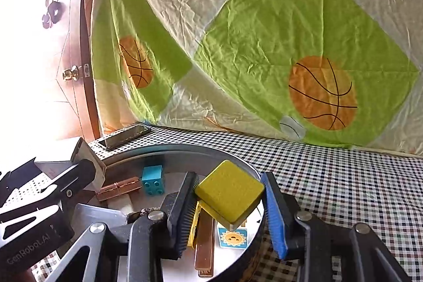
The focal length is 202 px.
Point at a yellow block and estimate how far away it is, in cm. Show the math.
Position in the image: (229, 194)
Opposite edges: (208, 174), (251, 212)
Apparent size = √((251 − 208)² + (212 − 174)²) = 57 px
Actual size ≈ 3.2 cm
Depth = focal length × actual size ÷ apparent size = 202 × 3.2 ÷ 57 = 11.3 cm
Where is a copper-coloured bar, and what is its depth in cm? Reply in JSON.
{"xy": [118, 189], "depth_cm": 24.9}
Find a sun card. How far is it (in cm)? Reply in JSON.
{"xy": [233, 237], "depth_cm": 18.9}
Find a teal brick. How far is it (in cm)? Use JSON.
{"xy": [153, 180], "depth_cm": 28.3}
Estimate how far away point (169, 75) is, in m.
0.525
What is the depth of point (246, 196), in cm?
10.3
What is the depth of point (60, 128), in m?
0.871
